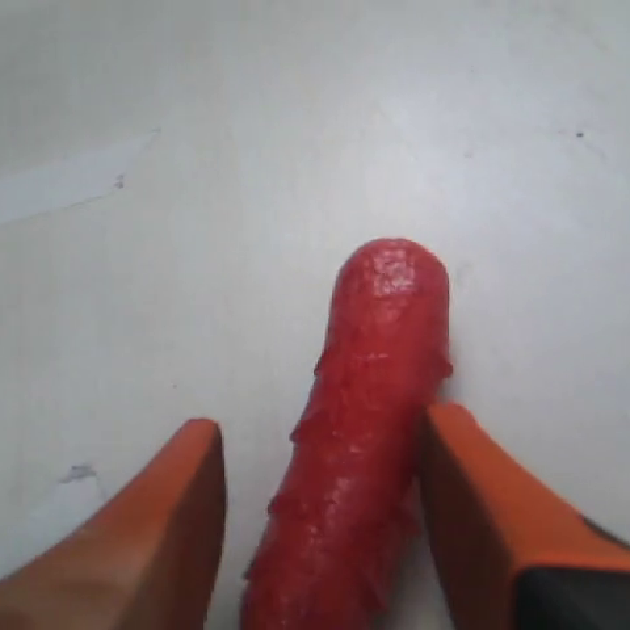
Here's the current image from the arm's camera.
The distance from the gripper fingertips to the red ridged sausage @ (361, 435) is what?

9 millimeters, roughly.

